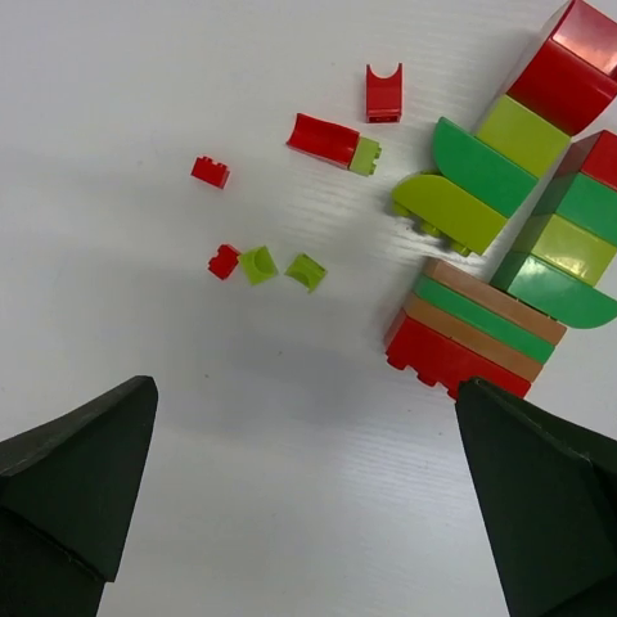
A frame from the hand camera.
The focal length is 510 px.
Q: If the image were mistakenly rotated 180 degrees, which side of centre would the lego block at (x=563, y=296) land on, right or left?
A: left
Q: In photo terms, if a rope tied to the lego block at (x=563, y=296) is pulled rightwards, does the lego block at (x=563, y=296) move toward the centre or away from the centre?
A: away from the centre
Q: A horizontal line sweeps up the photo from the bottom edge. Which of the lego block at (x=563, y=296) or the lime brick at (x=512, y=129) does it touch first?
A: the lego block
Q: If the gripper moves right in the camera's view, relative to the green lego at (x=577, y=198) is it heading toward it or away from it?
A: toward it
